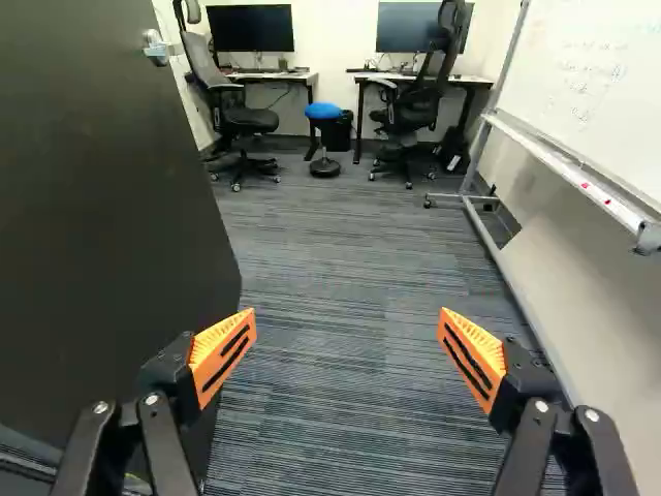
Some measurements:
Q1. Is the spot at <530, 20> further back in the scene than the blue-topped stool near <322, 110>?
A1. nope

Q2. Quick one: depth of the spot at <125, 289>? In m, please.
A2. around 0.47 metres

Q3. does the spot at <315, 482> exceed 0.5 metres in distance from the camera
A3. yep

